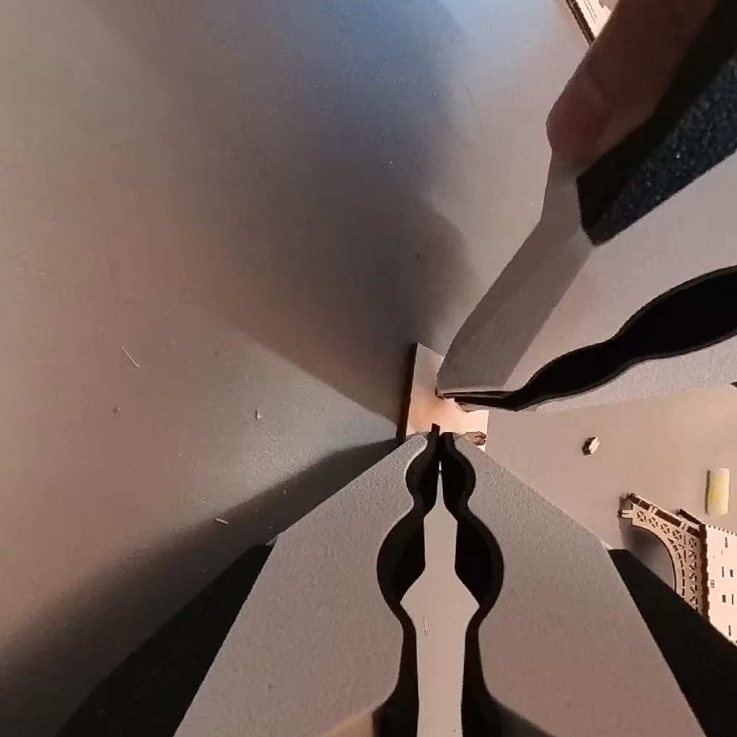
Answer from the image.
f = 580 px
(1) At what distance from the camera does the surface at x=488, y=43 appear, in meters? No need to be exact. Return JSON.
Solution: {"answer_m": 0.22}
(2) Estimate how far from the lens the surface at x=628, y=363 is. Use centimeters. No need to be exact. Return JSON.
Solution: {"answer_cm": 12}
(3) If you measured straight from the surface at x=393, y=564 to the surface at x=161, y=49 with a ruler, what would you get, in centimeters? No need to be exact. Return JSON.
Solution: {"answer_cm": 11}
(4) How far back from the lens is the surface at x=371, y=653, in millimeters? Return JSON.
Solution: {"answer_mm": 71}
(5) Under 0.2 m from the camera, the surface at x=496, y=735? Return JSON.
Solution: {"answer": true}
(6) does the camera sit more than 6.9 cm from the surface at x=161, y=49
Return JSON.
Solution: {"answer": true}
